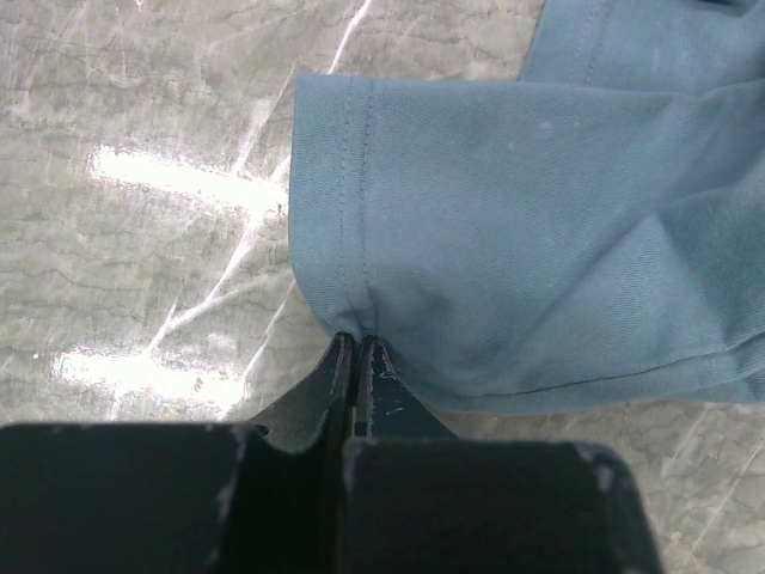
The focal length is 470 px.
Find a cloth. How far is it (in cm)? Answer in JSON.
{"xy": [545, 238], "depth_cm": 15.2}
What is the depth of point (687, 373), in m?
0.153
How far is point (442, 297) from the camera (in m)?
0.149
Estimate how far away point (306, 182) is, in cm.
14.5
